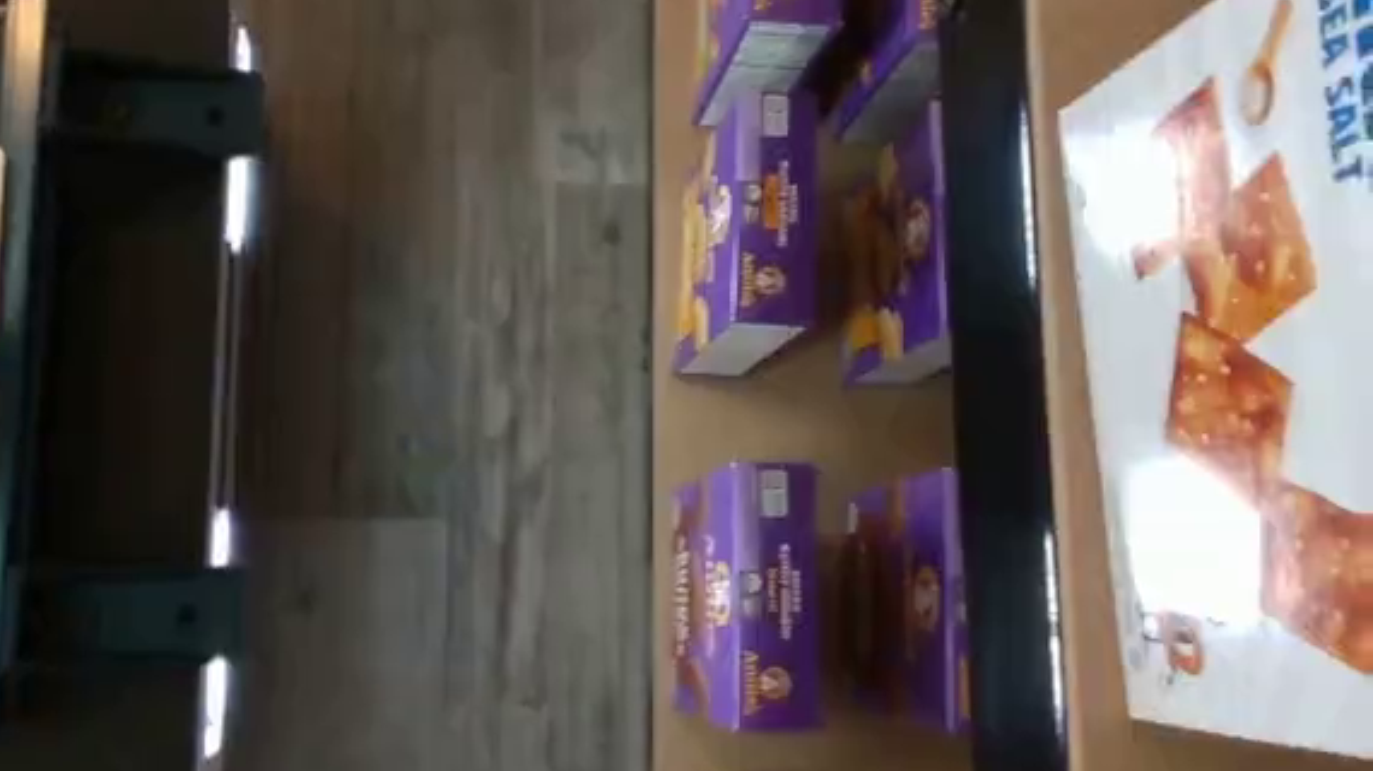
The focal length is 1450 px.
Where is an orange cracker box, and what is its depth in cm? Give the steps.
Pixel: (1220, 155)
Opposite edges: (1216, 1), (1216, 731)
Size in pixels = 731 - 1 = 730 px
Physical size: about 14.4 cm
Distance = focal length * physical size / size in pixels = 1450 * 14.4 / 730 = 28.6 cm
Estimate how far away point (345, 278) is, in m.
1.06
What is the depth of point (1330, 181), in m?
0.25
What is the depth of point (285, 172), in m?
1.07
